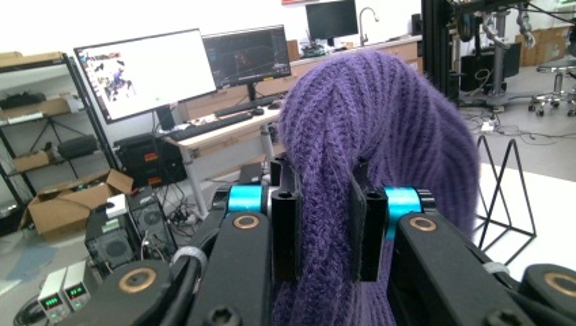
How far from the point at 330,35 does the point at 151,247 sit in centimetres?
267.2

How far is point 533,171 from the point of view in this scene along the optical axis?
1863 millimetres

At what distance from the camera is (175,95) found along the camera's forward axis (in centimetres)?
158.9

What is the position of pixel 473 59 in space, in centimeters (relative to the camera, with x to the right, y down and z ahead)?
(213.9, -117.7, 334.8)

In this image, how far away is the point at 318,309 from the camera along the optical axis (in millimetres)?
79

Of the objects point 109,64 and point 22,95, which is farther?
point 22,95

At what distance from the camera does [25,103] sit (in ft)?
7.58

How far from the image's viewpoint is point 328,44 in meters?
3.16

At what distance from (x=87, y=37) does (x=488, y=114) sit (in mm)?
3773

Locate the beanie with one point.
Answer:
(381, 129)

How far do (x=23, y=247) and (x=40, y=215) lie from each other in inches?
11.20

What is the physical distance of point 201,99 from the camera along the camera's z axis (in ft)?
7.93

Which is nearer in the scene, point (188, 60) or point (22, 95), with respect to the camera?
point (188, 60)

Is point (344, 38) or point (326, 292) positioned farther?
point (344, 38)

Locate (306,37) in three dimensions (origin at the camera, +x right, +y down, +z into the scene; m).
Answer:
(0.209, -1.340, 3.164)

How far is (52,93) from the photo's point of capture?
2.42 meters

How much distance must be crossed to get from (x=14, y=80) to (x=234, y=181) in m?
1.91

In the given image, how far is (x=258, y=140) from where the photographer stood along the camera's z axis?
2044 mm
